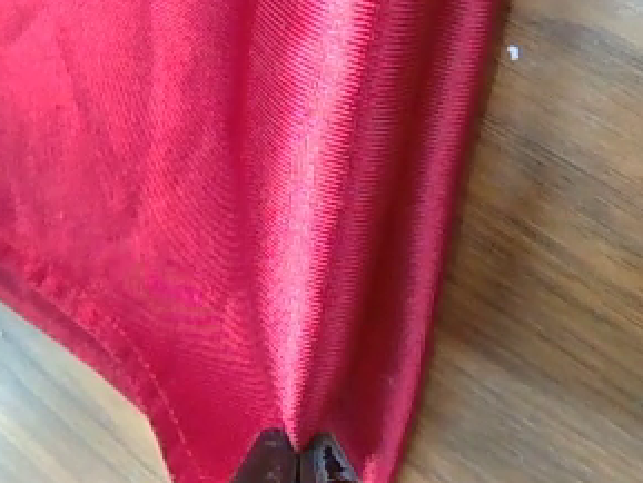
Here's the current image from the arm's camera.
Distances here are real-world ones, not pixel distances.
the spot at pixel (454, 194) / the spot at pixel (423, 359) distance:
37 mm
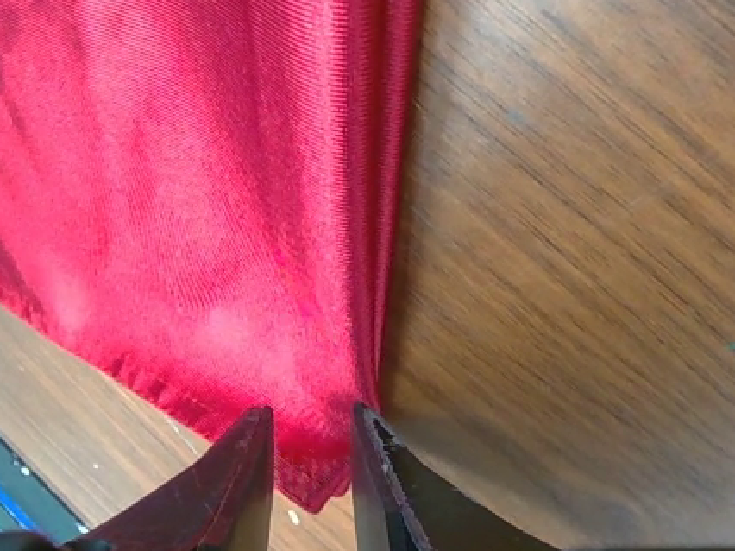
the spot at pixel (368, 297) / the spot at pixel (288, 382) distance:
40 mm
